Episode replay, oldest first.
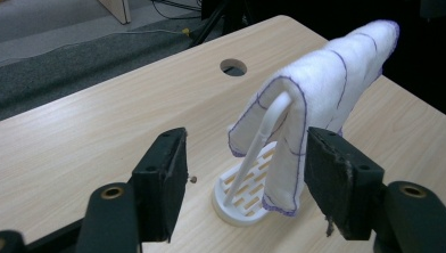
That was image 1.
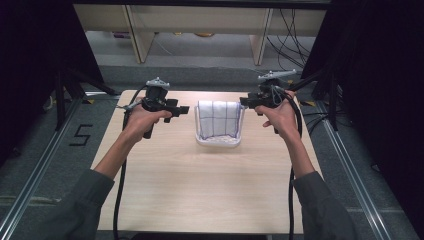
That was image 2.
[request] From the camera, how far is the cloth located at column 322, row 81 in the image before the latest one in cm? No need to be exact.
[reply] 13 cm
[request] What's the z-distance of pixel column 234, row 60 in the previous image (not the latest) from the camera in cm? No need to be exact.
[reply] 46 cm
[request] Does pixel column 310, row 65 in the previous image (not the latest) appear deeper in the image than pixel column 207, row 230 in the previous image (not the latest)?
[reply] No
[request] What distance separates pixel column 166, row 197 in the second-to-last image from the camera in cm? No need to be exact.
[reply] 7 cm
